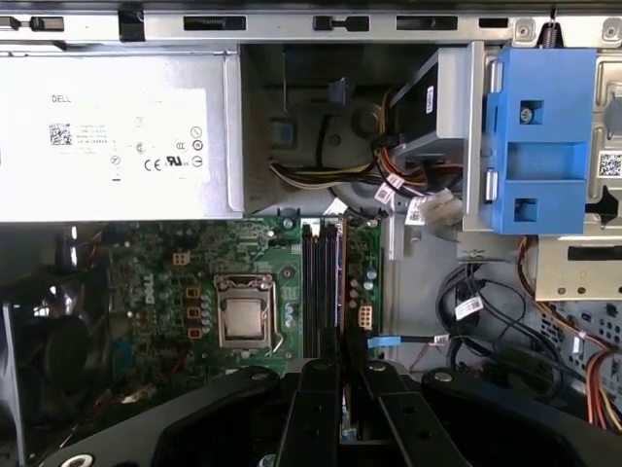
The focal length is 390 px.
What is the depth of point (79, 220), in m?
0.186
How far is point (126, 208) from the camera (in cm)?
18.5
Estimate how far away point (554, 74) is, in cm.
16.6
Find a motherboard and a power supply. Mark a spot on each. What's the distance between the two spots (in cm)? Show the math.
Motherboard: pixel (155, 283), depth ≈ 33.6 cm
Power supply: pixel (116, 136), depth ≈ 18.0 cm
Gap across the image ≈ 9.9 cm
Depth gap = 33.6 − 18.0 = 15.6 cm
Total distance = √(gap across the image² + depth gap²) = √(9.9² + 15.6²) = 18.5 cm
